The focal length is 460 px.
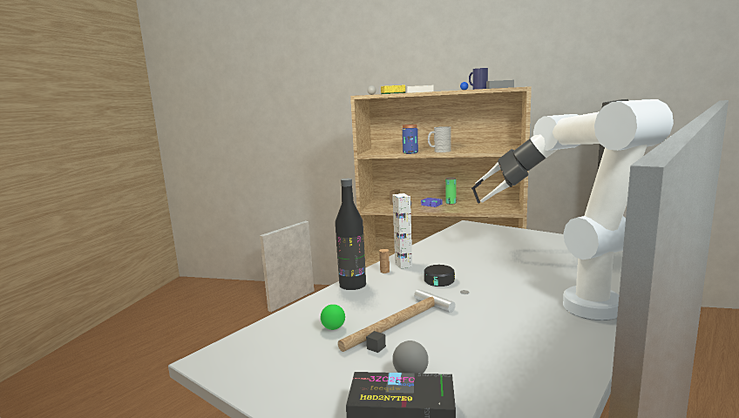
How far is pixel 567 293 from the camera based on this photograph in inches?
42.51

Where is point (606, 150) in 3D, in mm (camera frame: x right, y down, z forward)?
(489, -121, 940)

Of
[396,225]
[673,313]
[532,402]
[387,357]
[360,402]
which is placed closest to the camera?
[673,313]

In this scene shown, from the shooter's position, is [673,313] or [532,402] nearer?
[673,313]

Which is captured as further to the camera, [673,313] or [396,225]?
[396,225]

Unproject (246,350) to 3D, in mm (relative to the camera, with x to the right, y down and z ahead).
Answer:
(-262, 301, 969)

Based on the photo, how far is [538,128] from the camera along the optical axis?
1287 mm

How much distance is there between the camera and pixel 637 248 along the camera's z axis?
0.330 meters

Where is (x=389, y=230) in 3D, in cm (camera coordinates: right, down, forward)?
(11.0, 12.0, 256.8)

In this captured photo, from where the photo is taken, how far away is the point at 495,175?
235.1 centimetres

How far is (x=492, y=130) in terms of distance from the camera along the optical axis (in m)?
2.300

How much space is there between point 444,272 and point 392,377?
1.709 feet

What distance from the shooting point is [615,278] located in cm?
123.9

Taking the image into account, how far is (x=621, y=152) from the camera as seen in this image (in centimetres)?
91.2

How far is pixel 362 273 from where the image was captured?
1254 mm

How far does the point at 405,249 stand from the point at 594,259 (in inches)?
20.95

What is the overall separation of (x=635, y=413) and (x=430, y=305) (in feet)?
2.472

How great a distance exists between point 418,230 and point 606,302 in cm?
152.4

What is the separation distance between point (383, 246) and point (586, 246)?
1.654m

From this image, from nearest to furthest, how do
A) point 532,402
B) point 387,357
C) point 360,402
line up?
1. point 360,402
2. point 532,402
3. point 387,357

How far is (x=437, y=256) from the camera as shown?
1.475m

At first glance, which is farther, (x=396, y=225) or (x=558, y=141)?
(x=396, y=225)

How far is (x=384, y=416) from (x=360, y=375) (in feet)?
0.306
